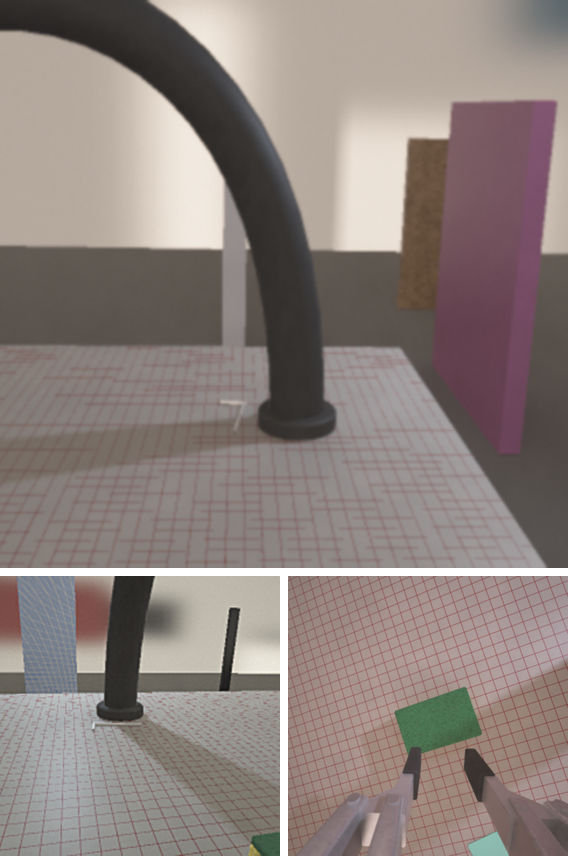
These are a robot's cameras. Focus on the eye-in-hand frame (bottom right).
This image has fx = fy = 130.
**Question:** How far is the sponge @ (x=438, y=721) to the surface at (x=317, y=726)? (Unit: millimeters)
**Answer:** Around 192 mm.

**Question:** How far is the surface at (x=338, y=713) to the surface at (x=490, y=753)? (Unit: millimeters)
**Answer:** Around 229 mm.

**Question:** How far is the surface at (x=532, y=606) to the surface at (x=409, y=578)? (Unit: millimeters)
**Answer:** Around 176 mm.

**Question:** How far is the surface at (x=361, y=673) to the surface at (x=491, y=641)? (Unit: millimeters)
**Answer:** Around 191 mm.

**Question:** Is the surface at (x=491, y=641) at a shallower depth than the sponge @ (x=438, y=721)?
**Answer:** no

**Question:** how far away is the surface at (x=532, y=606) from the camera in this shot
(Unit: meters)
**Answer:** The camera is 0.178 m from the surface at (x=532, y=606).

